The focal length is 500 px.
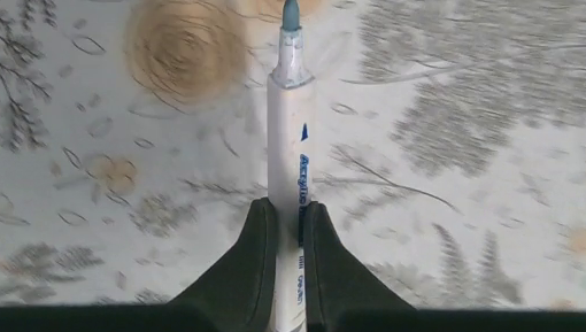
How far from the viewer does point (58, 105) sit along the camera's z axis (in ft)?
0.532

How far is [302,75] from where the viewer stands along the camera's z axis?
124mm

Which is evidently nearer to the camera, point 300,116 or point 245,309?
point 245,309

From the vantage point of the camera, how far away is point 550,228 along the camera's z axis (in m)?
0.224

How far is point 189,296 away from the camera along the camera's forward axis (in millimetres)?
83

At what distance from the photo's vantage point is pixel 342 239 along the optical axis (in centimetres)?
20.5

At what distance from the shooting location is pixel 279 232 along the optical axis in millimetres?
113

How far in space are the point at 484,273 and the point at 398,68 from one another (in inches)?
4.34

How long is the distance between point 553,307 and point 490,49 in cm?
14.2

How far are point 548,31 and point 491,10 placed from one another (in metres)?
0.027

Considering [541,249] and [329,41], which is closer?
[329,41]

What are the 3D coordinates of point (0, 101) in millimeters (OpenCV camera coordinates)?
(-94, -21, 159)

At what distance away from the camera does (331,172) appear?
192 mm

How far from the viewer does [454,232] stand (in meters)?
0.215

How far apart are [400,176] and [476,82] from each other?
1.84 inches

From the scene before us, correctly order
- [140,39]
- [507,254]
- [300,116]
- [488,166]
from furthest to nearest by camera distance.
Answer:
1. [507,254]
2. [488,166]
3. [140,39]
4. [300,116]

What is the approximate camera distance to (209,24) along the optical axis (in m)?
0.161

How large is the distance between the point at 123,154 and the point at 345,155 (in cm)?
8.1

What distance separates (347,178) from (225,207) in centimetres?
4.8

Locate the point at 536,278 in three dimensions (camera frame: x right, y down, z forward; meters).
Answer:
(0.117, 0.054, 0.235)

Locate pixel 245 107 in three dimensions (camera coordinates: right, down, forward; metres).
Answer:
(-0.017, -0.021, 0.174)

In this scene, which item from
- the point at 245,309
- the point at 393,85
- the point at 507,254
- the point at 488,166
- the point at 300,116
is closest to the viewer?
the point at 245,309

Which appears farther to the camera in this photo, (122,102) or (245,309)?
(122,102)
